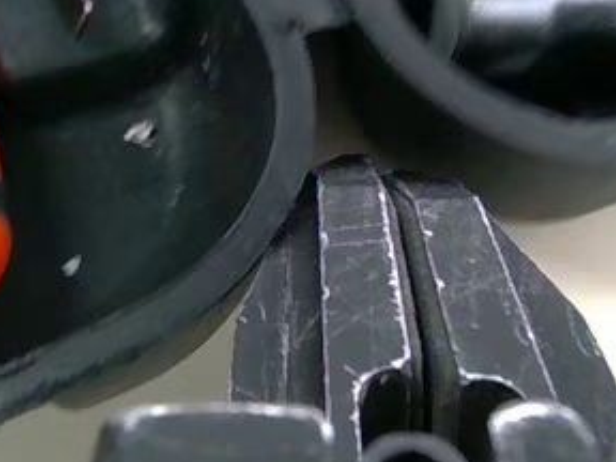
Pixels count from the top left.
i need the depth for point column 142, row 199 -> The z-distance from the camera to point column 142, row 199 is 12.0 cm.
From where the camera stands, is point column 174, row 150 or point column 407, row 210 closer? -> In this photo, of point column 174, row 150 and point column 407, row 210, the one closer to the camera is point column 407, row 210.
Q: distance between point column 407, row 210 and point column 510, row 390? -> Straight-line distance, point column 407, row 210 to point column 510, row 390: 2.4 cm.
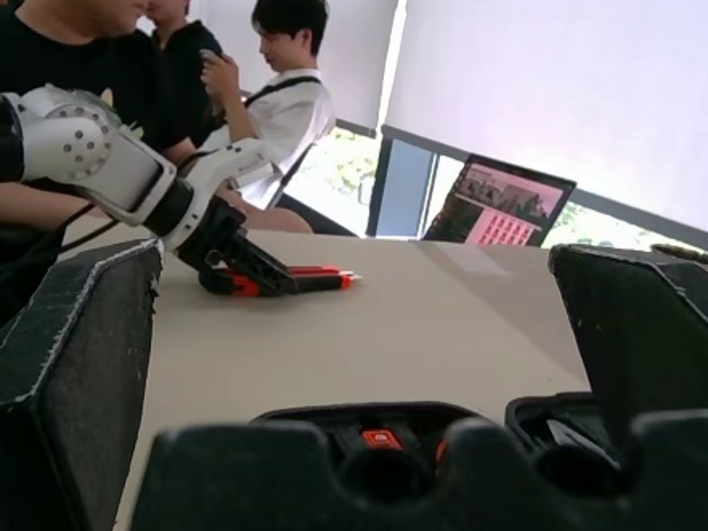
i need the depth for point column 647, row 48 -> The z-distance from the camera to point column 647, row 48 is 106.0 cm.
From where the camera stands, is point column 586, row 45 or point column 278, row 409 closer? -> In this photo, of point column 586, row 45 and point column 278, row 409, the one closer to the camera is point column 278, row 409.
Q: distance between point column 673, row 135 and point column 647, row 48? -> Straight-line distance, point column 673, row 135 to point column 647, row 48: 15.9 cm.
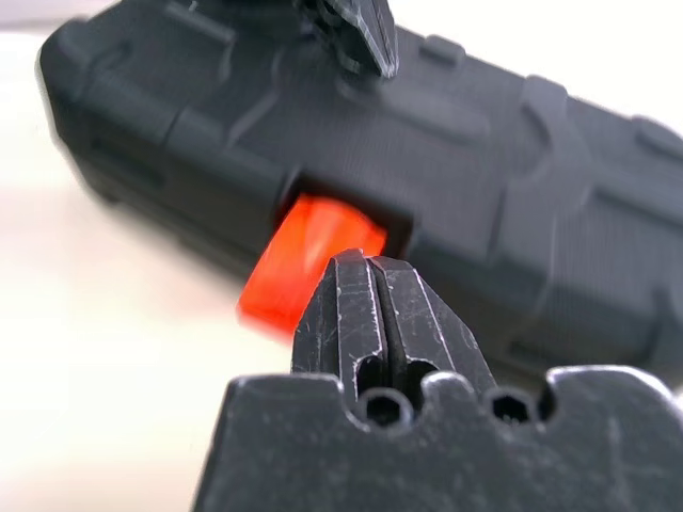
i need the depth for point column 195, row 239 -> The z-distance from the camera to point column 195, row 239 is 15.4 cm.
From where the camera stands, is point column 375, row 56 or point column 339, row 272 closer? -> In this photo, of point column 375, row 56 and point column 339, row 272, the one closer to the camera is point column 339, row 272.
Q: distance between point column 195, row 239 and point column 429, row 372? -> Straight-line distance, point column 195, row 239 to point column 429, row 372: 11.5 cm.
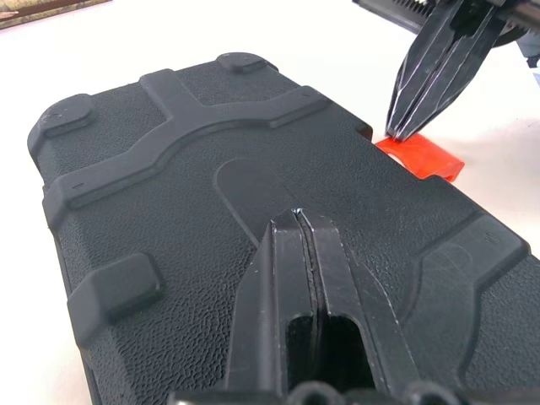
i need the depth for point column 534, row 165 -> The z-distance from the camera to point column 534, row 165 is 21.9 cm.
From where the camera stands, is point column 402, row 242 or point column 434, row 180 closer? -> In this photo, of point column 402, row 242 and point column 434, row 180, the one closer to the camera is point column 402, row 242.
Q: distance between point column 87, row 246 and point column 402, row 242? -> Straight-line distance, point column 87, row 246 to point column 402, row 242: 10.6 cm.
